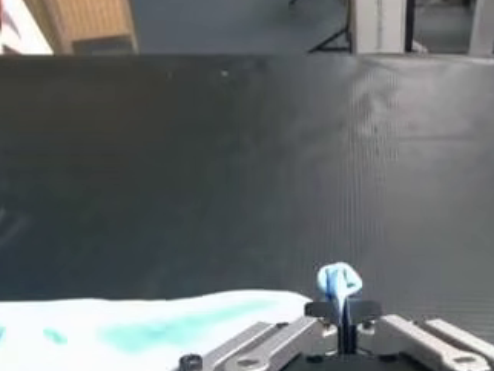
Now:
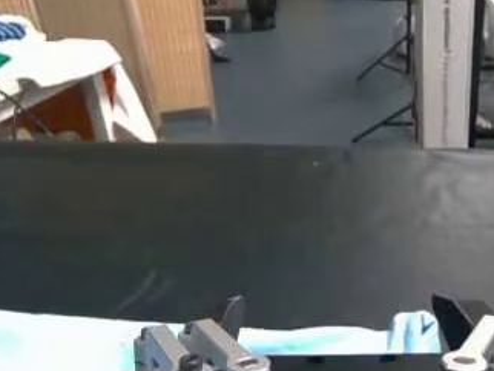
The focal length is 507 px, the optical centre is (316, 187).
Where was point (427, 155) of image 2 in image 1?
[355, 61]
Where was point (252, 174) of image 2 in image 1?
[146, 87]
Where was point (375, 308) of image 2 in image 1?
[291, 238]
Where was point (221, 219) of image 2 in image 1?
[102, 142]
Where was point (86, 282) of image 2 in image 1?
out of view
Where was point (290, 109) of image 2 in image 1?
[218, 36]
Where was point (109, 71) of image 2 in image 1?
out of view
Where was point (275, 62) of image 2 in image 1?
out of view
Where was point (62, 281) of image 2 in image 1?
out of view
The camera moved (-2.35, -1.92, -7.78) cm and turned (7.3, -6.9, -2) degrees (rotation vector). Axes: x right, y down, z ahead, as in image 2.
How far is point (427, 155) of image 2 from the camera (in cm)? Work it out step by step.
Match in image 1: (355, 61)
Lens distortion: small
Without the rotation = (355, 61) rotated by (-7.3, 6.9, 2) degrees = (419, 129)
Shift in y = 129 - 155 = -26 px
Pixels from centre = 129 - 187 = -58 px
Depth = (focal length × move down - pixels from centre × move ahead) / shift = (507 × (-1.92) - (-58) × (-7.78)) / (-26) = (-973.44 - 451.24) / (-26) = -1424.68 / (-26) = 54.8 cm
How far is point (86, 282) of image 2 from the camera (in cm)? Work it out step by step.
Match in image 1: out of view, so can't triangulate
Depth by eye ≈ 39.7 cm
